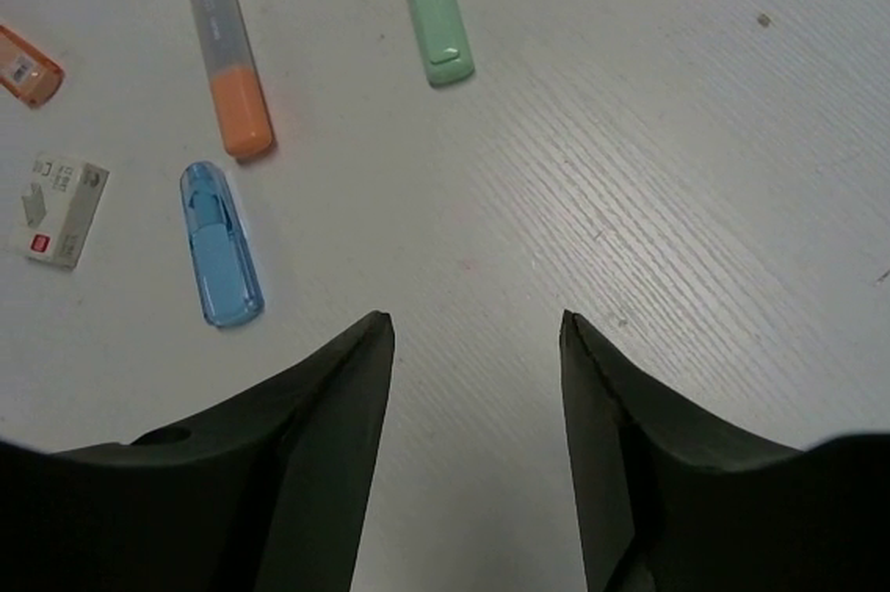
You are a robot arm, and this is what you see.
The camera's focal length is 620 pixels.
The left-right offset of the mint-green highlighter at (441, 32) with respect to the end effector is one inch to the left.
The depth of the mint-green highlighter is twelve inches.
